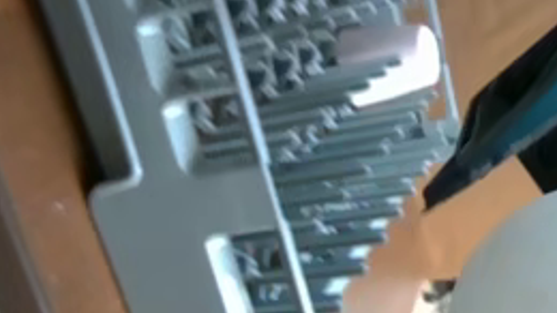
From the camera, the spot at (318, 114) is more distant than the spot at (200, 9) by eleven centimetres.
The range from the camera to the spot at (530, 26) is eighty-two centimetres.
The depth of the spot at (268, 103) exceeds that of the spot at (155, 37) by twenty-two centimetres.
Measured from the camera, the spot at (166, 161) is thirty-six centimetres away.
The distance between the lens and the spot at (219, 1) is thirty-three centimetres.
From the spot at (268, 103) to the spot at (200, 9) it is twenty-three centimetres.
